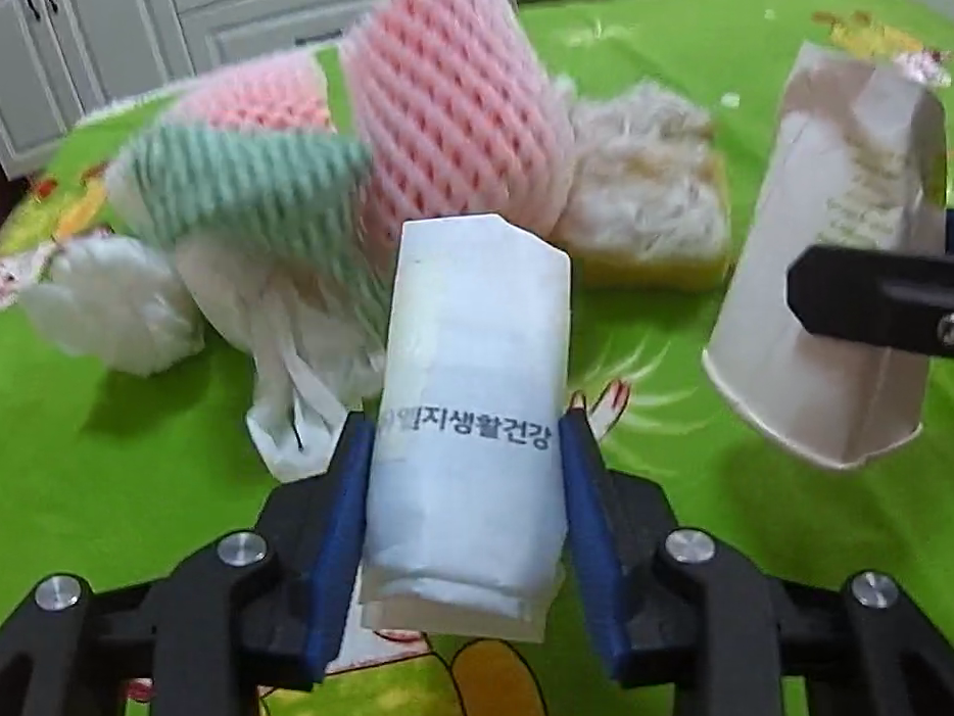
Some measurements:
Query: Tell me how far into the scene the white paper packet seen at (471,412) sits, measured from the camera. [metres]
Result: around 0.112m
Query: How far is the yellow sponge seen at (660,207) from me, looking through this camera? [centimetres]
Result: around 20.6cm
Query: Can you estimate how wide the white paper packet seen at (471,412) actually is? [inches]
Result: around 1.3in
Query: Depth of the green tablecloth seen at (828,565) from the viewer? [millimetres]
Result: around 136mm
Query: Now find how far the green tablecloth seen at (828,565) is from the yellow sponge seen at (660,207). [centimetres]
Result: around 12.7cm
